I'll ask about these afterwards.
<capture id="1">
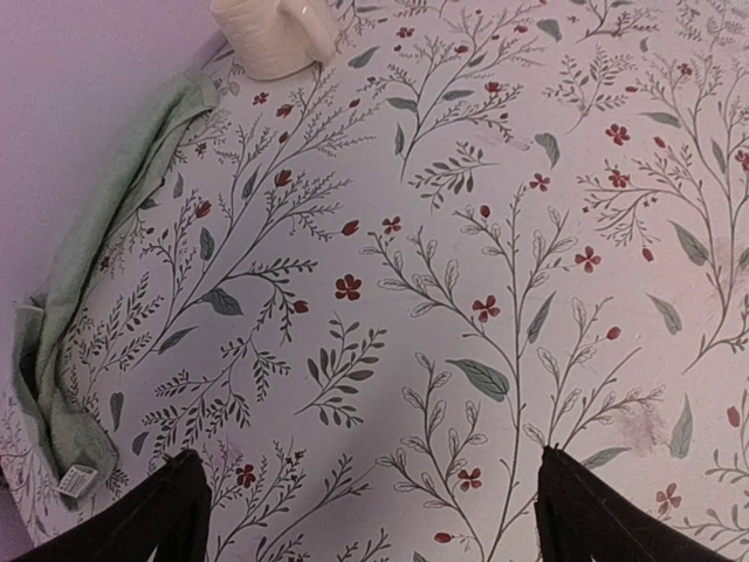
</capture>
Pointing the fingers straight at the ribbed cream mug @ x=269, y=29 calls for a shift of 3 inches to the left and 6 inches up.
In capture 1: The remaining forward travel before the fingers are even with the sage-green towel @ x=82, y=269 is 8 inches.
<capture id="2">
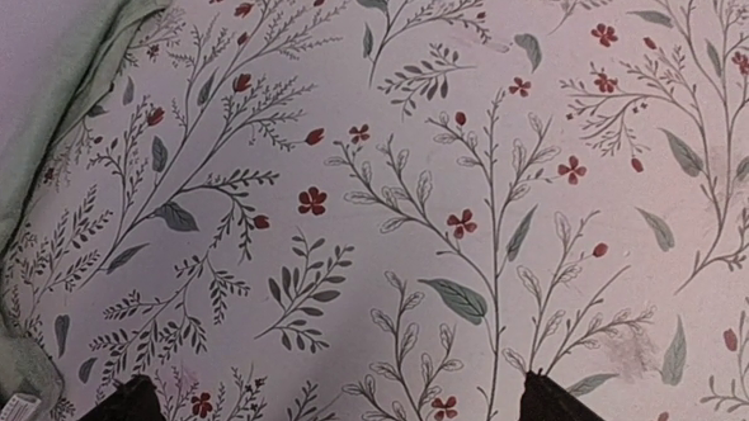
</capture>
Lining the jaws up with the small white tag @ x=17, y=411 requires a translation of 9 inches to the left and 6 inches down.
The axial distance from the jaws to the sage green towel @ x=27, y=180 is 8 inches.
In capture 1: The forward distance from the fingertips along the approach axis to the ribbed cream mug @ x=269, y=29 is 11 inches.
